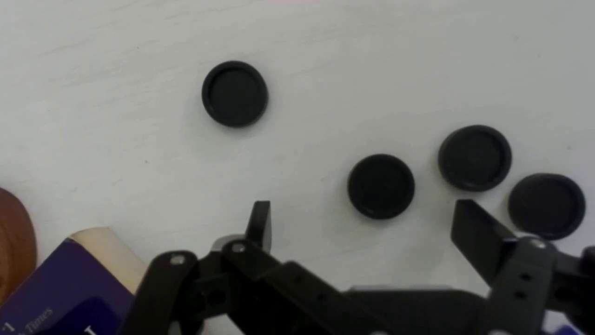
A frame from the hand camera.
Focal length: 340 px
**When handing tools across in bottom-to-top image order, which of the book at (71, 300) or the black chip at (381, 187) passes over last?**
The black chip

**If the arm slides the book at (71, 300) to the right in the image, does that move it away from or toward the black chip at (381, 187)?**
Toward

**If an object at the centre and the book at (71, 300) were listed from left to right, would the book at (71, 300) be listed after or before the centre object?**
Before

